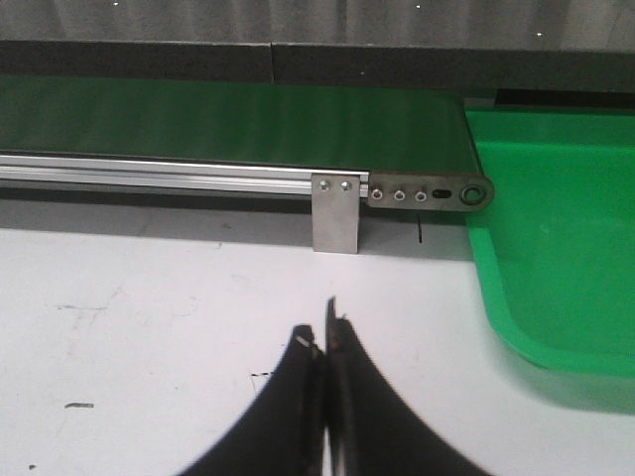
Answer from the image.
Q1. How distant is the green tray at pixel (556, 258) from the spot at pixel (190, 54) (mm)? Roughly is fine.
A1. 380

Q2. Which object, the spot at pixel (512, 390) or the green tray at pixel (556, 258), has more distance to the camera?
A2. green tray at pixel (556, 258)

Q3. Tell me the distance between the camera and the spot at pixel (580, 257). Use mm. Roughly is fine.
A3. 359

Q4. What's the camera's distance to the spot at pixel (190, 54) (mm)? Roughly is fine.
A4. 489

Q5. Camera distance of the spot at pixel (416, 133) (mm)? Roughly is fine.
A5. 369

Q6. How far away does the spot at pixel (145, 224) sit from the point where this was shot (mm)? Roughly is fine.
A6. 399

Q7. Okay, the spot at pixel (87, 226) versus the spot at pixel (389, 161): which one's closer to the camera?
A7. spot at pixel (389, 161)

